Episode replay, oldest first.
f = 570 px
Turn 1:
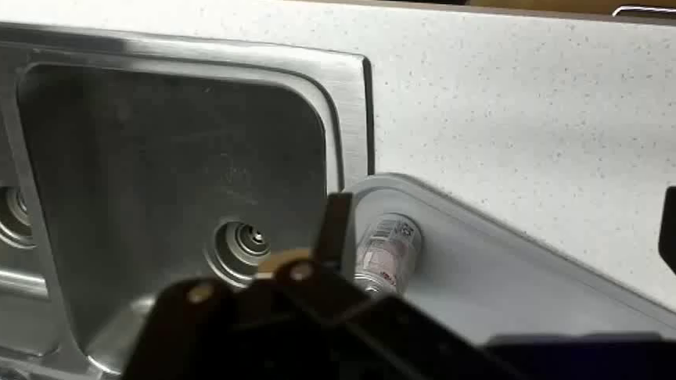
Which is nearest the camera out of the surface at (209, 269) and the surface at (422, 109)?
the surface at (422, 109)
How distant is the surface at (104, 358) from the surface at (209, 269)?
172 millimeters
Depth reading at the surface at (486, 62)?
464 millimeters
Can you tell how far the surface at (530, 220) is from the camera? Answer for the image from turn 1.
513 millimeters
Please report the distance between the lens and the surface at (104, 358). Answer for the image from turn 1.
825 millimeters
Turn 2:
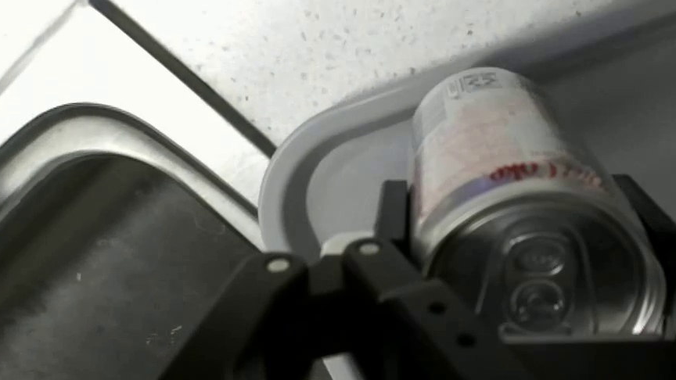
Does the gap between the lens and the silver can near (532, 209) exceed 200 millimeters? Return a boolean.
false
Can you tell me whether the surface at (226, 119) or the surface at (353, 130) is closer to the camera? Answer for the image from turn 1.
the surface at (353, 130)
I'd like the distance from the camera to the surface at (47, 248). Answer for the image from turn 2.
455 millimeters
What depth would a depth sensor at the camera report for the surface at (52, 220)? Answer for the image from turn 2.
433 millimeters
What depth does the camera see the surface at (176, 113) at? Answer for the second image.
279 millimeters
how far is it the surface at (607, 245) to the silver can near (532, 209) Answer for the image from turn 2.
20 millimeters
